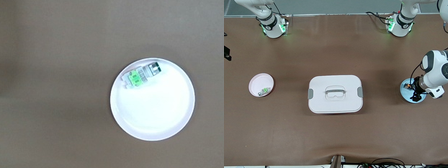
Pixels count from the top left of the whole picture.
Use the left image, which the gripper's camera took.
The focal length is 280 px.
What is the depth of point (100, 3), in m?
0.596
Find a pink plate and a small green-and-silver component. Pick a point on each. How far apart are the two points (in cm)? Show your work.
Pink plate: pixel (153, 114), depth ≈ 62.8 cm
Small green-and-silver component: pixel (141, 77), depth ≈ 59.0 cm
Difference in the image plane ≈ 8.8 cm
Depth difference = 62.8 - 59.0 = 3.8 cm
Straight-line distance = √(difference in the image plane² + depth difference²) = √(8.8² + 3.8²) = 9.6 cm
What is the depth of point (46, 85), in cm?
62.1
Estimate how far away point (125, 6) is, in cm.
59.8
